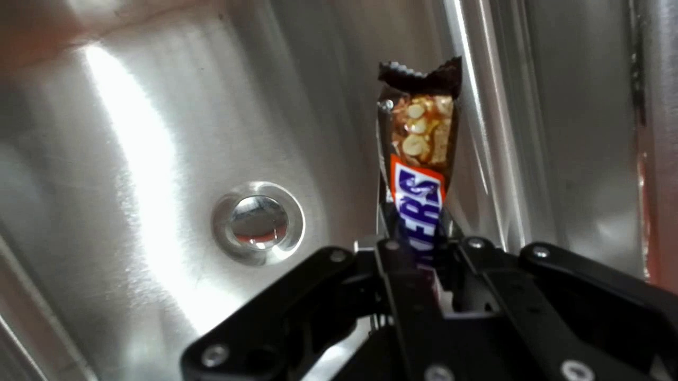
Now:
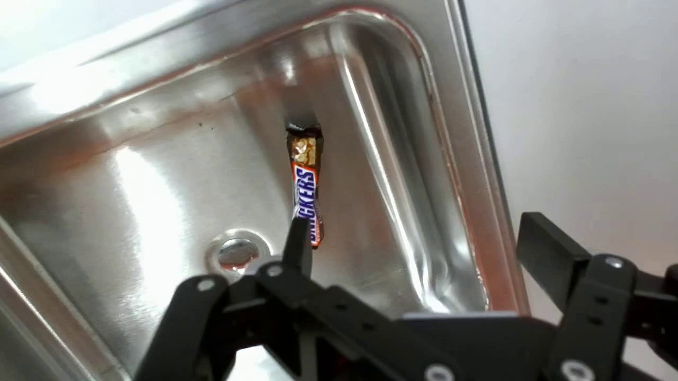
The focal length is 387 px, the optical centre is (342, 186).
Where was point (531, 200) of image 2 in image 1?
out of view
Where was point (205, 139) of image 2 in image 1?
[225, 41]
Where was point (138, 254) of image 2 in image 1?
[121, 206]
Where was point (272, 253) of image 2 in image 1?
[305, 222]
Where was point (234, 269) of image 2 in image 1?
[251, 242]
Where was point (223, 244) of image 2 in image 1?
[239, 204]
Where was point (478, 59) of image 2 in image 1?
out of view
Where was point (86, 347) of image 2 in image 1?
[41, 331]
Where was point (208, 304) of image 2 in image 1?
on the gripper
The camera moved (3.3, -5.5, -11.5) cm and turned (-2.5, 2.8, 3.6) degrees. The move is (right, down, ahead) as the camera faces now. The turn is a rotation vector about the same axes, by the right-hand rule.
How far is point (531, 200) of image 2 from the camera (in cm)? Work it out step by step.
Match in image 1: out of view, so can't triangulate
Depth ≈ 30.1 cm
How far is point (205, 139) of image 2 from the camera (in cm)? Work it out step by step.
Match in image 1: (225, 41)
Lens distortion: small
Without the rotation = (225, 41) rotated by (2.5, -2.8, -3.6) degrees = (192, 27)
Shift in y = 27 - 139 = -112 px
Pixels from centre = 27 - 186 = -159 px
Depth = (focal length · move down - pixels from centre · move ahead) / shift = (387 · (-5.5) - (-159) · (-11.5)) / (-112) = (-2128.5 - 1828.5) / (-112) = -3957 / (-112) = 35.3 cm
